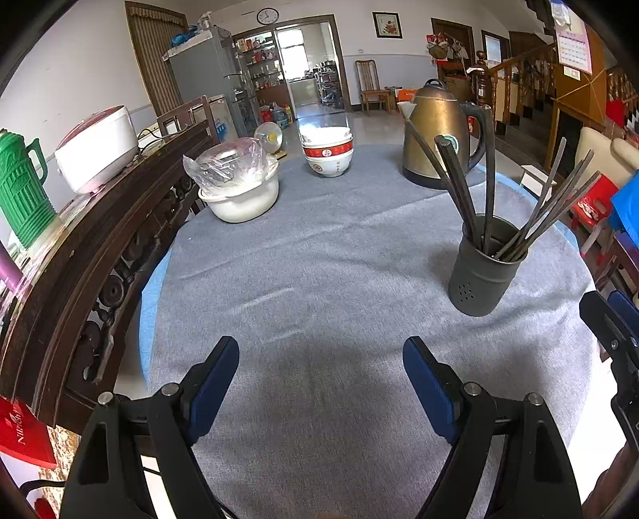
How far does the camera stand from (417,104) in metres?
0.374

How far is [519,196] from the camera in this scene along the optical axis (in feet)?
1.242

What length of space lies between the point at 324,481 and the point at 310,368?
0.127 m

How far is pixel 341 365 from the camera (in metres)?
0.253

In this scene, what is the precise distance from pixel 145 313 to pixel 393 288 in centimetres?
41.6

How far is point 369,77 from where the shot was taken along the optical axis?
322.7 centimetres

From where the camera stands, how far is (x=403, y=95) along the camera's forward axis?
122.57 inches

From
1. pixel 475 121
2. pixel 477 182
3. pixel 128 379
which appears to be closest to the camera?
pixel 128 379

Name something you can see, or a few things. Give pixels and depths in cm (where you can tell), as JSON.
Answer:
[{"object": "plastic-covered white bowl", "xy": [240, 188], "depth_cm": 42.0}, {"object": "dark grey metal utensil holder", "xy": [481, 276], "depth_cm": 21.1}, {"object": "carved wooden sideboard", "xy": [80, 256]}, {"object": "table", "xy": [320, 256], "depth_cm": 37.7}, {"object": "brass kettle", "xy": [427, 118], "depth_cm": 37.6}]

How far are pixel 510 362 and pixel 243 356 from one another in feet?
1.057

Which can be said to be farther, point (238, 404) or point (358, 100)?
point (358, 100)

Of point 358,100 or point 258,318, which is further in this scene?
point 358,100

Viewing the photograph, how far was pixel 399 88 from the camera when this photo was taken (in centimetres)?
328.4

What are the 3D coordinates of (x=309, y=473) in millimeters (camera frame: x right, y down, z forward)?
(-9, 190, 176)

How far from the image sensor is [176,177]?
1.856ft

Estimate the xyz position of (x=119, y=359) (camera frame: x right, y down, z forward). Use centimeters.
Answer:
(-35.9, 15.5, 31.3)

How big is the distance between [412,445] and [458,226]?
1.127ft

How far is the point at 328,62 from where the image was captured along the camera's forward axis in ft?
10.807
